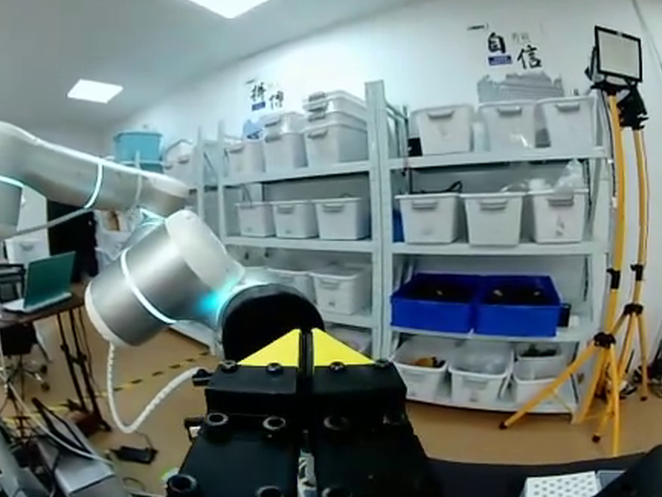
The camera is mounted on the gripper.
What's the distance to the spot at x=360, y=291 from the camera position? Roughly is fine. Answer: 1.8 m
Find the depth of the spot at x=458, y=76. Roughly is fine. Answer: 1.8 m
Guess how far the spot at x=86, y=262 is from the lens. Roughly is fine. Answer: 4.0 m
